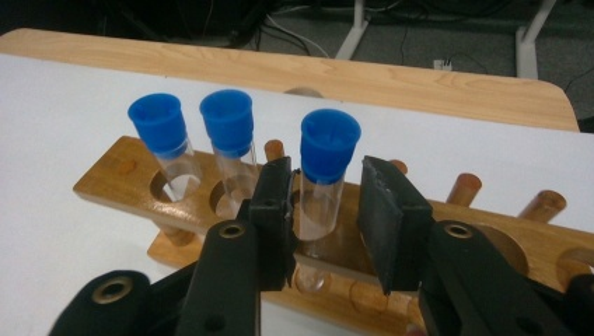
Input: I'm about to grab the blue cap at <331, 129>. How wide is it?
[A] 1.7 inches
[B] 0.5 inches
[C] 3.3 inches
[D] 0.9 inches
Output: B
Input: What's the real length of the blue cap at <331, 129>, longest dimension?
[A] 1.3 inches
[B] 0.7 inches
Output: B
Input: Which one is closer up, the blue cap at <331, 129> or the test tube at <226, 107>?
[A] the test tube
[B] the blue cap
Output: B
